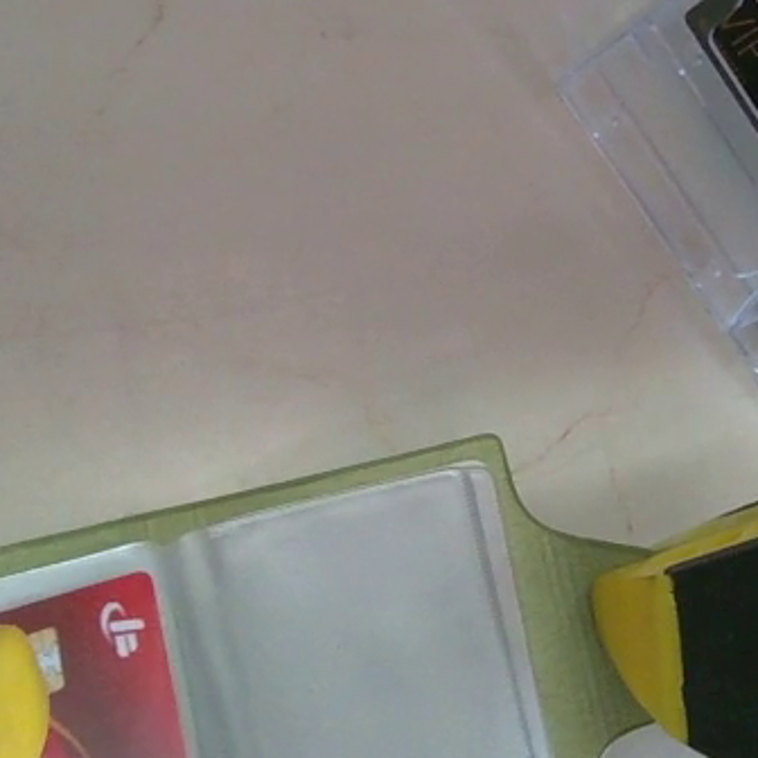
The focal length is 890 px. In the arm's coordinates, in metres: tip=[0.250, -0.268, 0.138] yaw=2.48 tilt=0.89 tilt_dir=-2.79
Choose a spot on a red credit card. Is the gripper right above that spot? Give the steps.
Red credit card: pixel (86, 750)
Going straight down, the gripper lands at: (184, 629)
Gap right in the picture ≈ -0.018 m
Gap up in the picture ≈ -0.022 m
Picture right, in the arm's axes = (cos(yaw), sin(yaw)) = (cos(2.48), sin(2.48)) = (-0.789, 0.614)
Picture up, in the arm's axes = (-sin(yaw), cos(yaw)) = (-0.614, -0.789)
Move = gap right * picture right + gap up * picture up = -0.018 * (-0.789, 0.614) + (-0.022) * (-0.614, -0.789) = (0.028, 0.006) m
New position = tip + move = (0.250, -0.268) + (0.028, 0.006) = (0.278, -0.262) m
Length of the move = sqrt(0.028^2 + 0.006^2) = 0.029 m
Lined up (within 0.02 m)? 0.029 >= 0.02, so no
